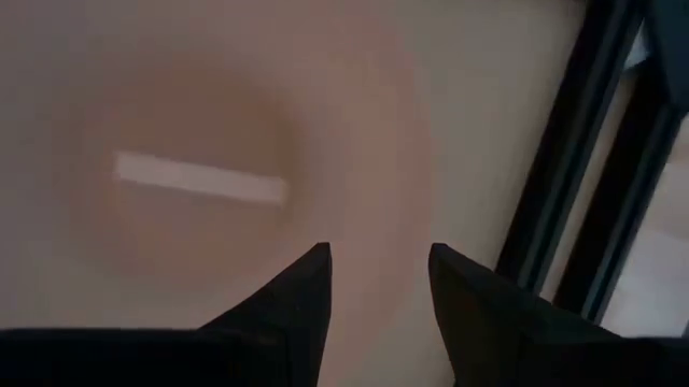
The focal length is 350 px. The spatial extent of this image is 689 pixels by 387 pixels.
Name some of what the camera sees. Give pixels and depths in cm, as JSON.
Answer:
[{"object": "peach-orange bowl", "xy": [215, 171], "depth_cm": 16.2}]

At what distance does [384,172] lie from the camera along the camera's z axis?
7.13 inches

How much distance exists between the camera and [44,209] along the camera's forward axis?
14.8 cm

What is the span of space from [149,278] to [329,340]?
9.8 centimetres

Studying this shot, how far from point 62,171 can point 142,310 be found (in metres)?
0.072

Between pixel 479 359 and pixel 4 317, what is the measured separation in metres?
0.197

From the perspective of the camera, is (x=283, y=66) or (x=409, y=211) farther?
(x=409, y=211)

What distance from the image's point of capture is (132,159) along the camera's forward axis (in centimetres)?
15.3

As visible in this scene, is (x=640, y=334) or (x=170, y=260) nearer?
(x=170, y=260)

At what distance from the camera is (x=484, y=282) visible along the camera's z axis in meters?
0.076

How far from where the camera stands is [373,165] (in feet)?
0.587

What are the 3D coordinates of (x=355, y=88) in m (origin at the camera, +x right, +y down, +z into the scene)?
(0.005, -0.052, 0.169)

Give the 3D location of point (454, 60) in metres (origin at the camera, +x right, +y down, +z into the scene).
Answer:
(0.056, -0.069, 0.178)

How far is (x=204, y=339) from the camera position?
3.4 centimetres

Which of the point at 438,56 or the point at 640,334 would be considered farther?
the point at 640,334

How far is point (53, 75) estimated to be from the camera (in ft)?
0.460

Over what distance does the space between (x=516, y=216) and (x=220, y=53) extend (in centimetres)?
18.1

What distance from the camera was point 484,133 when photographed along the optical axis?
7.48 inches
